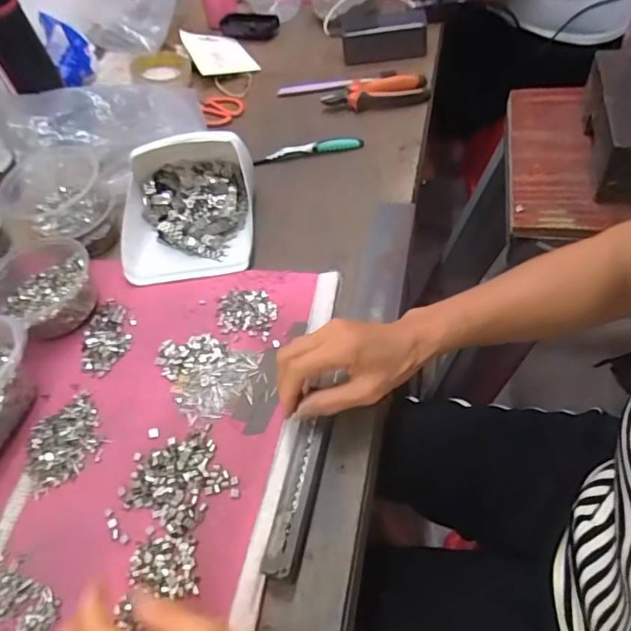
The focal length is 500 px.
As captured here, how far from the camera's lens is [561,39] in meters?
1.00

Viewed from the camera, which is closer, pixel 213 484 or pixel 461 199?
pixel 213 484

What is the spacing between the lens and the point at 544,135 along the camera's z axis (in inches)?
27.47

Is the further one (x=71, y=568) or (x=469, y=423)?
(x=469, y=423)

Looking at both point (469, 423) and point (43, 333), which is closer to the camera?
point (43, 333)

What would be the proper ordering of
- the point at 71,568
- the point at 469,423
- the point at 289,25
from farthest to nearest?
1. the point at 289,25
2. the point at 469,423
3. the point at 71,568

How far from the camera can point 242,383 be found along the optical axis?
473mm

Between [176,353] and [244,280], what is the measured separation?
109mm

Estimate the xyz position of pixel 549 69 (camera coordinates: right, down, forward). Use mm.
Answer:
(483, -507, 1036)

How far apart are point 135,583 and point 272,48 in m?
0.85

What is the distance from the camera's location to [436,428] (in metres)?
0.59

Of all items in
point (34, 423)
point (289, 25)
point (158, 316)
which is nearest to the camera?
point (34, 423)

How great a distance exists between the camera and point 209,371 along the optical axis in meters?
0.48

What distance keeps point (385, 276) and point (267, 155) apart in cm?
26.3

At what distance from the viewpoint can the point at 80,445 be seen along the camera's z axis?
1.493 feet

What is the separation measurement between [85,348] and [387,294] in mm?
316

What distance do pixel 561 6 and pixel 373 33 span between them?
1.492 ft

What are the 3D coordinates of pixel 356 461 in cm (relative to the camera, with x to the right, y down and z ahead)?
(3.5, 12.3, 42.4)

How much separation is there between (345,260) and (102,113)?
0.41 metres

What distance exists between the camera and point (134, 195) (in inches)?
24.29

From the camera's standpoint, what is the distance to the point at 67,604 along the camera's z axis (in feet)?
1.24

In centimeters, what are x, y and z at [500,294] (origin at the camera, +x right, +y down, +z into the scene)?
(16.0, -1.8, 43.5)

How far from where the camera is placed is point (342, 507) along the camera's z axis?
40.7cm
